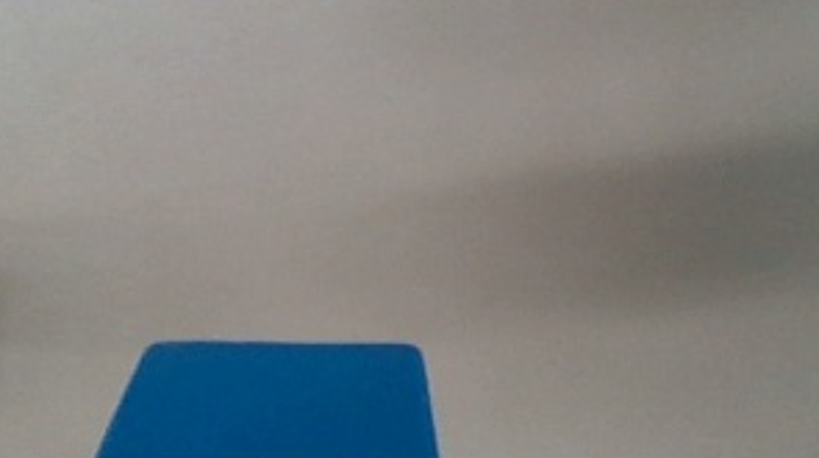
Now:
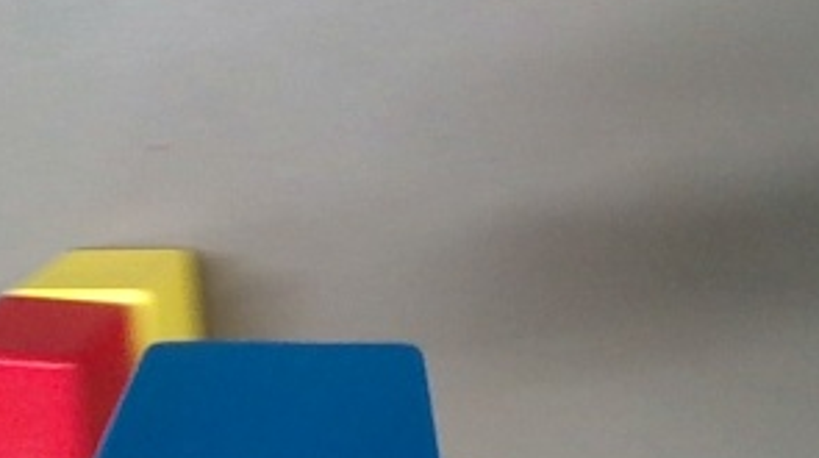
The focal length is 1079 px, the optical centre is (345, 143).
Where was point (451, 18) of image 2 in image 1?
[142, 63]
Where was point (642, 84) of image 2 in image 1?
[304, 144]
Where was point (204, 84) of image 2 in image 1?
out of view
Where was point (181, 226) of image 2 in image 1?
out of view
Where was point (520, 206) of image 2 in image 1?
[191, 237]
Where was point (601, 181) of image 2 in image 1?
[262, 223]
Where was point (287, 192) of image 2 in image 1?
out of view
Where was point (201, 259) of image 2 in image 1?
out of view
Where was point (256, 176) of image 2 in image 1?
out of view
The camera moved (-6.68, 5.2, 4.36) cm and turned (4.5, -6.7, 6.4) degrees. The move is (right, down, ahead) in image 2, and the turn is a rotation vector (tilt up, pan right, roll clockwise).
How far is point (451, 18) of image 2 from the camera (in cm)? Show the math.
In image 1: (142, 63)
Lens distortion: small
Without the rotation = (142, 63) rotated by (-4.5, 6.7, -6.4) degrees = (268, 164)
Shift in x = 268 - 451 = -183 px
Pixels from centre = 268 - 345 = -77 px
Depth = (focal length · move right - pixels from centre · move ahead) / shift = (1079 · (-6.68) - (-77) · 4.36) / (-183) = (-7207.72 - (-335.72)) / (-183) = -6872 / (-183) = 37.6 cm
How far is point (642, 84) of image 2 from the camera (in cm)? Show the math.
In image 1: (304, 144)
Lens distortion: small
Without the rotation = (304, 144) rotated by (-4.5, 6.7, -6.4) degrees = (435, 226)
Shift in x = 435 - 642 = -207 px
Pixels from centre = 435 - 345 = 90 px
Depth = (focal length · move right - pixels from centre · move ahead) / shift = (1079 · (-6.68) - 90 · 4.36) / (-207) = (-7207.72 - 392.4) / (-207) = -7600.12 / (-207) = 36.7 cm
